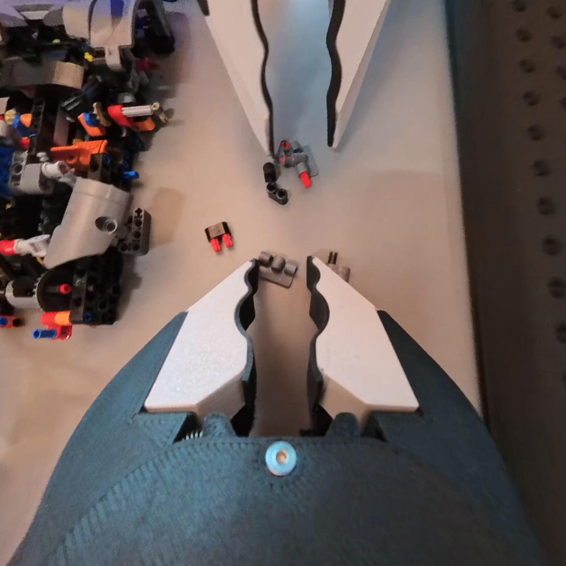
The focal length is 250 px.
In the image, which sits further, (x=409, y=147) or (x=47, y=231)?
(x=409, y=147)

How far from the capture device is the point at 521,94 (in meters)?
0.15

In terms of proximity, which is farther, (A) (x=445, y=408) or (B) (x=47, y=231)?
(B) (x=47, y=231)

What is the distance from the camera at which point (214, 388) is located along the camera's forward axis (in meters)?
0.07

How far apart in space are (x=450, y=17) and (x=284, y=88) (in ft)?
0.40

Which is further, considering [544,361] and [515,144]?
[515,144]

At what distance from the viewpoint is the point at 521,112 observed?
144mm

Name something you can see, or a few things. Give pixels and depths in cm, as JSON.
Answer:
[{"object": "partly built lego model", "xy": [69, 183], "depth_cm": 13.1}, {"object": "dark studded mat", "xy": [523, 215], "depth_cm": 13.1}]

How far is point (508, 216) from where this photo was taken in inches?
5.19

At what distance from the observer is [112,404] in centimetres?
6.2

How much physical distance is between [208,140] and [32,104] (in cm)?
11.1

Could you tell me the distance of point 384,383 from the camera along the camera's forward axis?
0.07 metres

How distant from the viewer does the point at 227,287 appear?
107 millimetres

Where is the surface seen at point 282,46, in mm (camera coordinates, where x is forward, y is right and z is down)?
(190, 0, -179)

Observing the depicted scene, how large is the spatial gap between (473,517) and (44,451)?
0.684 ft

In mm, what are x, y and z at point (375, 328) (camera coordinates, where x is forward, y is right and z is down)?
(85, 32, 16)

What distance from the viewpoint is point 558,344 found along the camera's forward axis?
118mm

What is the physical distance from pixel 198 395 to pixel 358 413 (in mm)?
42
